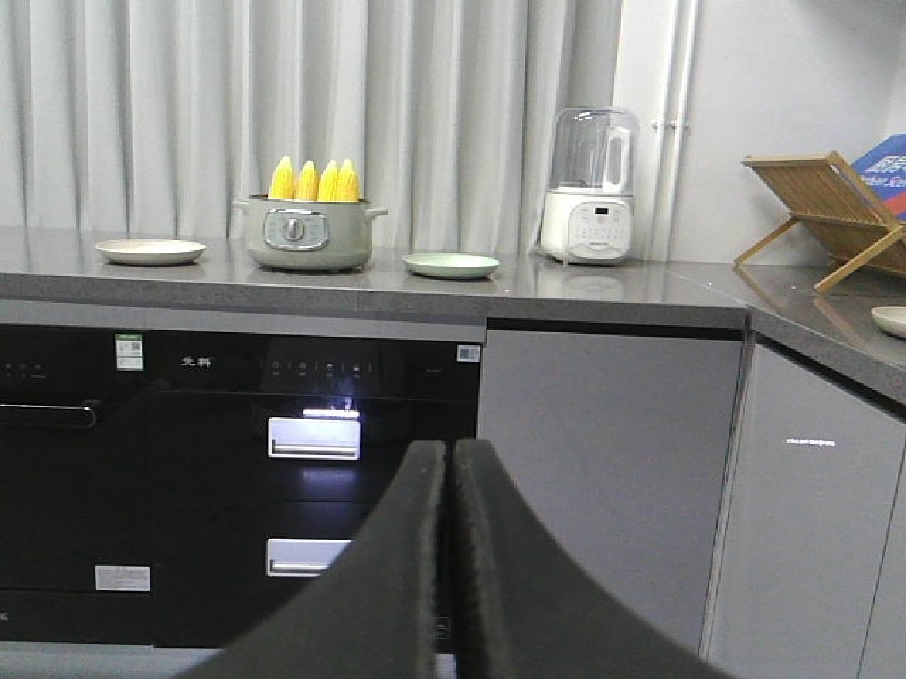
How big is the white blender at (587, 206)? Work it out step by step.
True size ≈ 35.6 cm
Edge pixels: (585, 262), (593, 109)
Size in the image = √((593 - 585)² + (262 - 109)²) = 153 px
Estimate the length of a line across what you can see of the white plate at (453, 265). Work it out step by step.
True size ≈ 17.9 cm
Edge pixels: (406, 265), (497, 265)
Size in the image = 497 - 406 = 91 px
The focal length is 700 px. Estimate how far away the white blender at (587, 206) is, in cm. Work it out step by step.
Depth = focal length · true size / size in the image = 700 · 35.6 / 153 = 162.9 cm
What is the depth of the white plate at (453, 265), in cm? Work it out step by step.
Depth = focal length · true size / size in the image = 700 · 17.9 / 91 = 137.7 cm
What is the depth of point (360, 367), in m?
1.24
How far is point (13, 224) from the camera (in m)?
1.80
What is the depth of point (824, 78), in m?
1.77
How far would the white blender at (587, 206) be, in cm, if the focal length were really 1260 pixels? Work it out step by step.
Depth = focal length · true size / size in the image = 1260 · 35.6 / 153 = 293.2 cm
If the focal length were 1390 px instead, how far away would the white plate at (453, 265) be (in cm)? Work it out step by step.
Depth = focal length · true size / size in the image = 1390 · 17.9 / 91 = 273.4 cm
